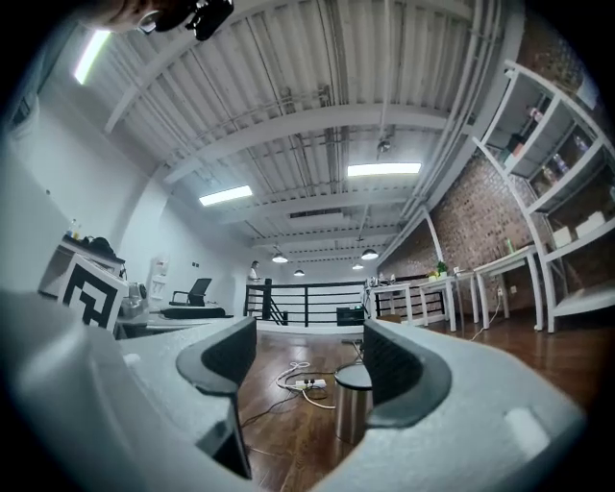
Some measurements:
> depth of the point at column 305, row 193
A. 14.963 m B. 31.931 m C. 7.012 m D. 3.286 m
D
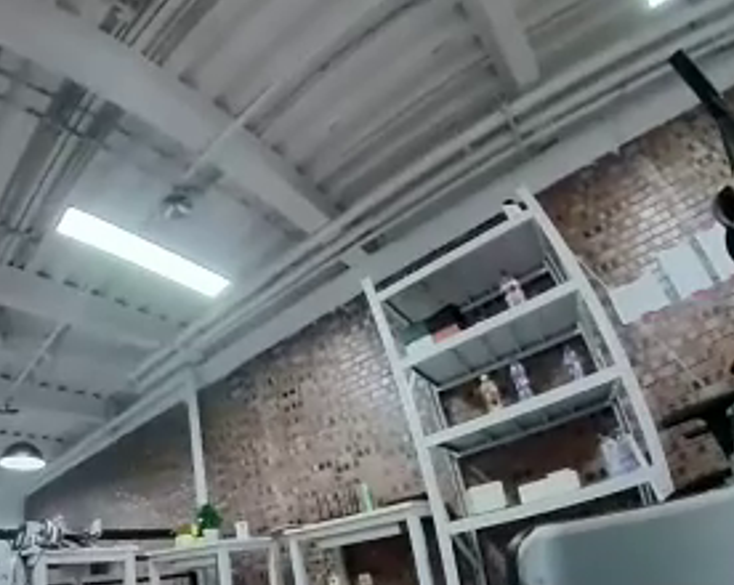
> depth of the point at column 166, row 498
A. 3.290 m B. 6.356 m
A
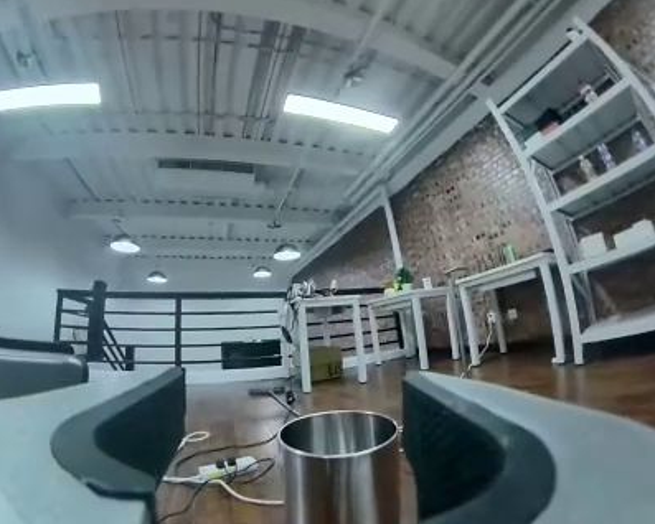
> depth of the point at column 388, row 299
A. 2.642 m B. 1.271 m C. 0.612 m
A
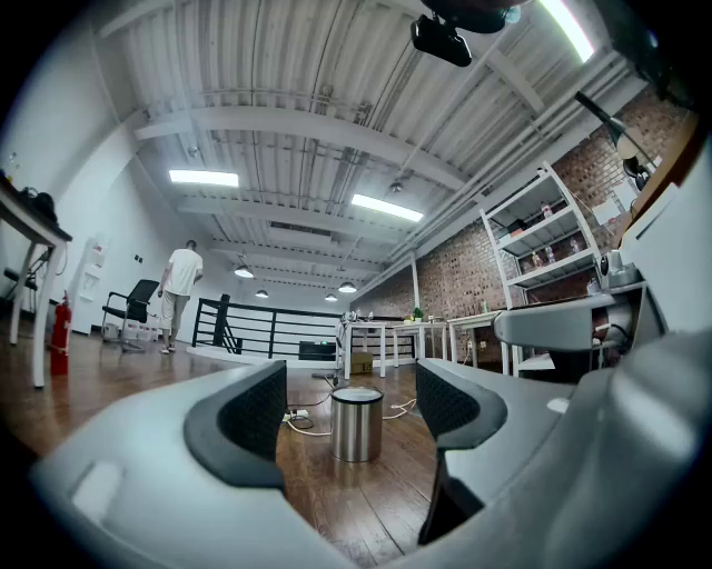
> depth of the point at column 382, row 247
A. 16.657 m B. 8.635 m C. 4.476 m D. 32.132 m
C
